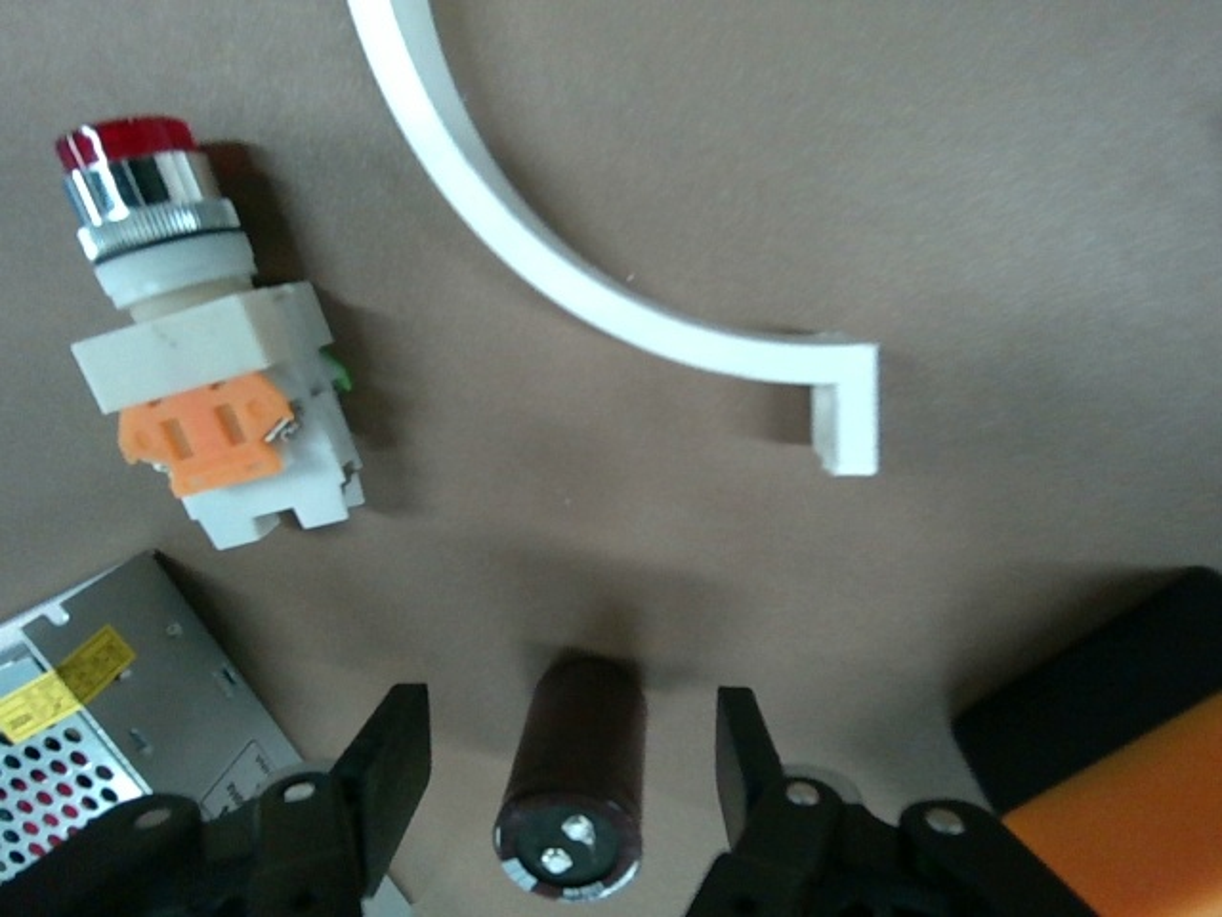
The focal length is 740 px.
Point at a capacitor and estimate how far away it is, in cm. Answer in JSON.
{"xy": [575, 780], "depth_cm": 14.4}
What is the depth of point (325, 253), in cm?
15.4
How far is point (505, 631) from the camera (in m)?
0.18
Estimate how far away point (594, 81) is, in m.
0.14
